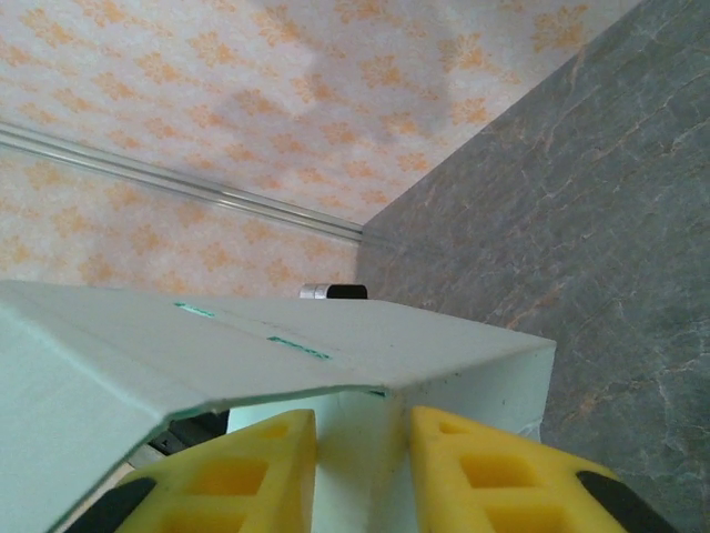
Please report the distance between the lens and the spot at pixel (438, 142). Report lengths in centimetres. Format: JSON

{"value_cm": 61.3}

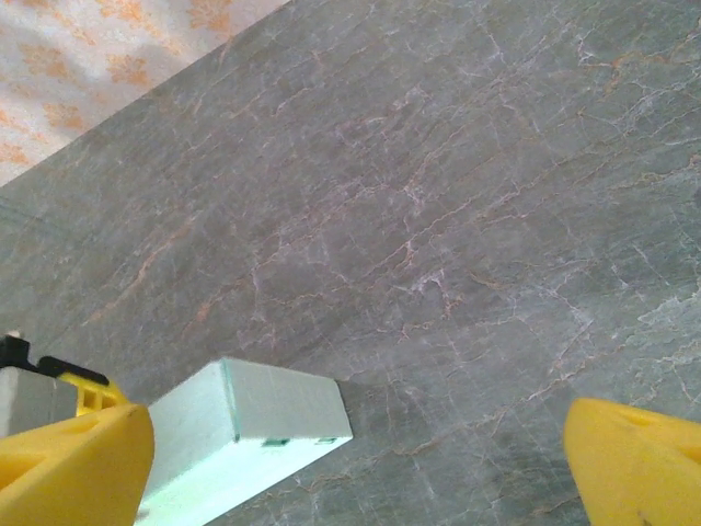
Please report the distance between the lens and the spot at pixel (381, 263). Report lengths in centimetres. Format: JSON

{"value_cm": 30.1}

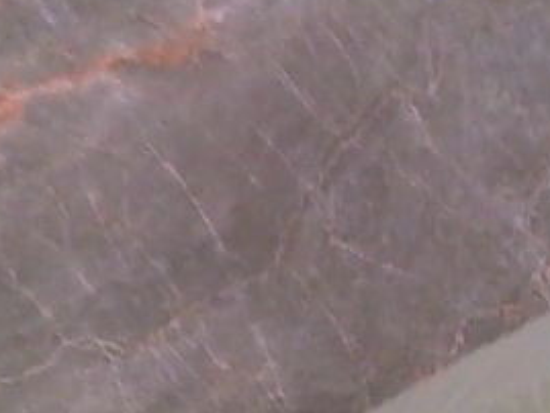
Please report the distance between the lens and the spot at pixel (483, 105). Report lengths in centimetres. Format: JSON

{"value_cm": 24.0}

